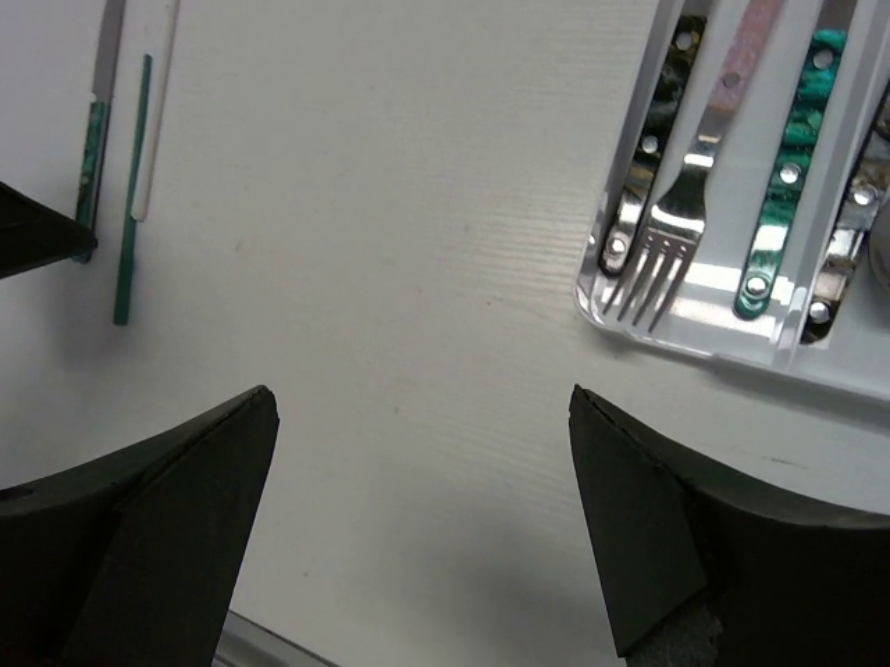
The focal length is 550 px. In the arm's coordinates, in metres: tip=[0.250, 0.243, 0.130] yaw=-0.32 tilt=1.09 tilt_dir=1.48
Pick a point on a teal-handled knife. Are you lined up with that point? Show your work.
Teal-handled knife: at (113, 20)
Where the gripper would land if lowered straight down: (528, 412)
Offset right in the picture: about -0.299 m
Offset up in the picture: about 0.281 m
Picture right, in the arm's axes = (cos(yaw), sin(yaw)) = (cos(-0.32), sin(-0.32)) = (0.949, -0.315)
Picture up, in the arm's axes = (-sin(yaw), cos(yaw)) = (0.315, 0.949)
Move = offset right * picture right + offset up * picture up = -0.299 * (0.949, -0.315) + 0.281 * (0.315, 0.949) = (-0.195, 0.361) m
Goal = tip + move = (0.250, 0.243) + (-0.195, 0.361) = (0.055, 0.604) m
Length of the move = sqrt((-0.195)^2 + 0.361^2) = 0.410 m
Lined up (within 0.02 m)? 0.410 >= 0.02, so no
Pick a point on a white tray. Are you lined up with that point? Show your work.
White tray: at (702, 327)
Where the gripper would land if lowered straight down: (528, 412)
Offset right in the picture: about 0.076 m
Offset up in the picture: about 0.036 m
Picture right, in the arm's axes = (cos(yaw), sin(yaw)) = (cos(-0.32), sin(-0.32)) = (0.949, -0.315)
Picture up, in the arm's axes = (-sin(yaw), cos(yaw)) = (0.315, 0.949)
Move = offset right * picture right + offset up * picture up = 0.076 * (0.949, -0.315) + 0.036 * (0.315, 0.949) = (0.083, 0.010) m
Goal = tip + move = (0.250, 0.243) + (0.083, 0.010) = (0.333, 0.253) m
Length of the move = sqrt(0.083^2 + 0.010^2) = 0.084 m
Lined up (within 0.02 m)? 0.084 >= 0.02, so no
